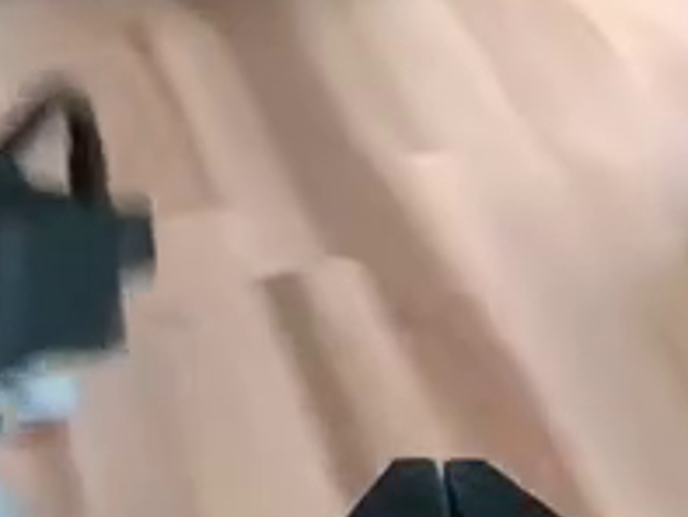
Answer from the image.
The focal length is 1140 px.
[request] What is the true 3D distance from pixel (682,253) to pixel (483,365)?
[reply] 113 mm
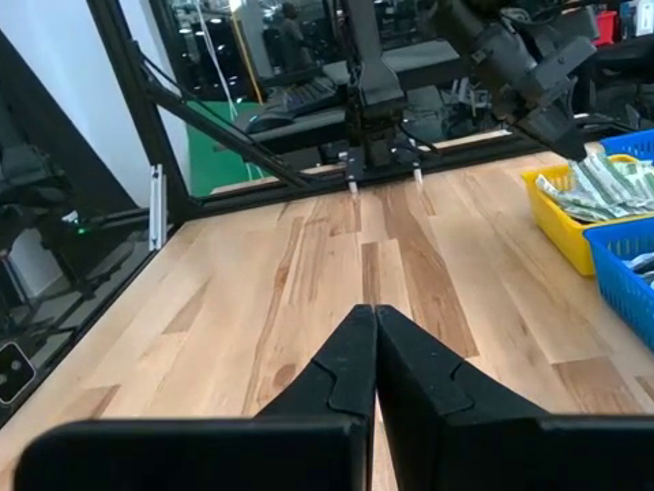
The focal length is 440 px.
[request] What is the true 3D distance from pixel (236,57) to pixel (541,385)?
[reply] 3913 mm
